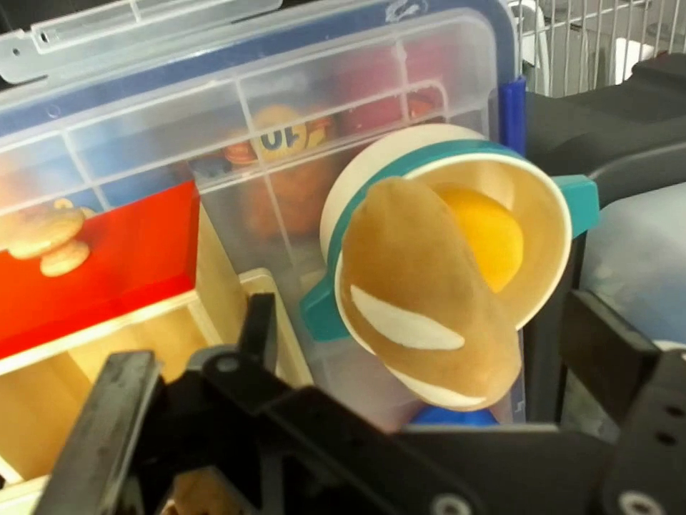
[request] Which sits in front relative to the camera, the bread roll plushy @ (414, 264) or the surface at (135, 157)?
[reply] the bread roll plushy @ (414, 264)
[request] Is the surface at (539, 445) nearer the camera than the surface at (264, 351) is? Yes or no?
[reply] yes
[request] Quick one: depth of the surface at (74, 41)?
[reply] 28.5 cm
